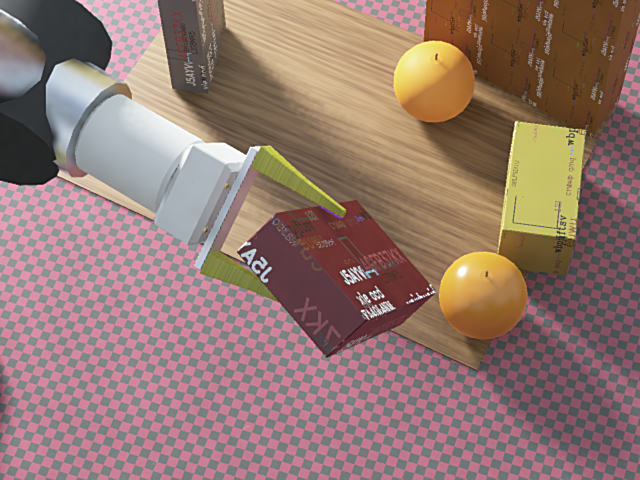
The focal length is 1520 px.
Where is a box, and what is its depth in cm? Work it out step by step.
Position in the image: (542, 197)
Endpoints: (533, 270), (551, 126)
Apparent span = √((551 − 533)² + (270 − 126)²) = 145 px
True span ≈ 13.6 cm
Distance = focal length × true span / apparent span = 1520 × 13.6 / 145 = 142.6 cm
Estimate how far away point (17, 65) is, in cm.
101.3
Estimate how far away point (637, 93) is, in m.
1.536
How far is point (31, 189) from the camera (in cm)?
148.9
